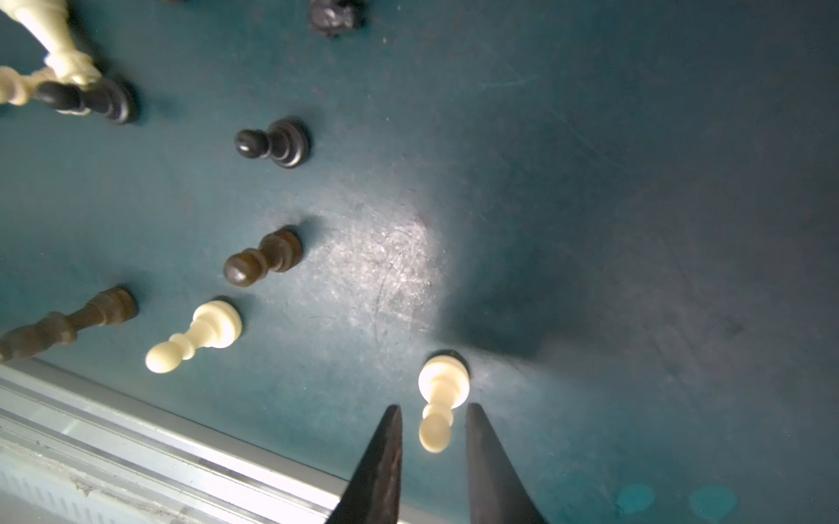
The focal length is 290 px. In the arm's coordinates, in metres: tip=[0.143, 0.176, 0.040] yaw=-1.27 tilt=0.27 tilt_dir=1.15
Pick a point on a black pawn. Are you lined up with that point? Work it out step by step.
Black pawn: at (281, 144)
Where the gripper would land: (430, 406)
Offset right in the picture ≈ -0.056 m
Offset up in the picture ≈ 0.082 m
Picture right, in the arm's axes = (cos(yaw), sin(yaw)) = (cos(-1.27), sin(-1.27)) = (0.296, -0.955)
Picture up, in the arm's axes = (-sin(yaw), cos(yaw)) = (0.955, 0.296)
Move = offset right * picture right + offset up * picture up = -0.056 * (0.296, -0.955) + 0.082 * (0.955, 0.296) = (0.062, 0.078) m
New position = tip + move = (0.143, 0.176) + (0.062, 0.078) = (0.205, 0.254) m
Length of the move = sqrt(0.062^2 + 0.078^2) = 0.100 m
Lined up (within 0.02 m)? 0.100 >= 0.02, so no
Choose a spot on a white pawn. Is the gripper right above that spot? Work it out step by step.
White pawn: at (216, 321)
Where the gripper would land: (430, 406)
Offset right in the picture ≈ -0.102 m
Offset up in the picture ≈ 0.012 m
Picture right, in the arm's axes = (cos(yaw), sin(yaw)) = (cos(-1.27), sin(-1.27)) = (0.296, -0.955)
Picture up, in the arm's axes = (-sin(yaw), cos(yaw)) = (0.955, 0.296)
Move = offset right * picture right + offset up * picture up = -0.102 * (0.296, -0.955) + 0.012 * (0.955, 0.296) = (-0.019, 0.101) m
New position = tip + move = (0.143, 0.176) + (-0.019, 0.101) = (0.124, 0.277) m
Length of the move = sqrt((-0.019)^2 + 0.101^2) = 0.103 m
Lined up (within 0.02 m)? 0.103 >= 0.02, so no
